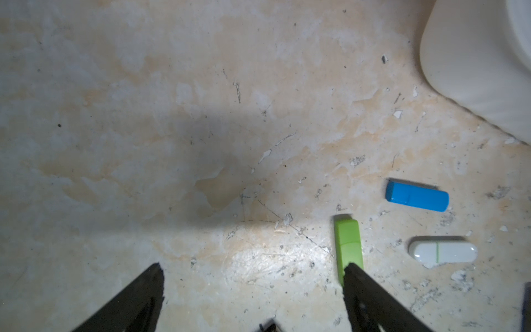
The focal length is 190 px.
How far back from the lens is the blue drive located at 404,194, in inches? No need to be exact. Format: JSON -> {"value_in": 6}
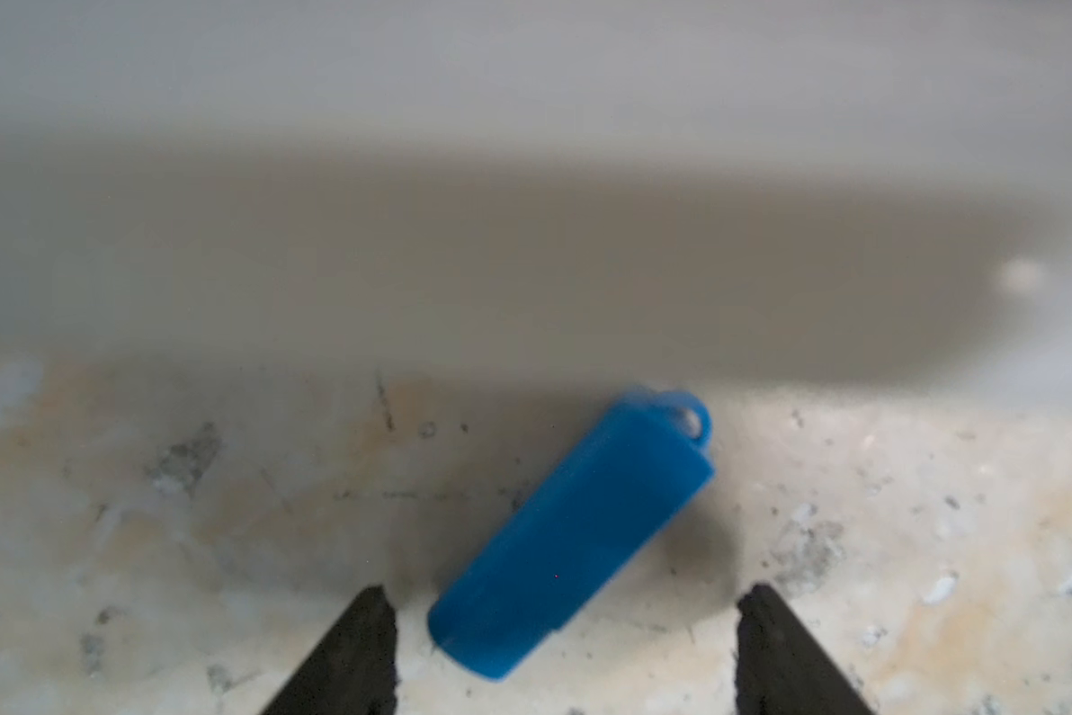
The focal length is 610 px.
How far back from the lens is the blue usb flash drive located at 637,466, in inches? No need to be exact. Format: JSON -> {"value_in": 3}
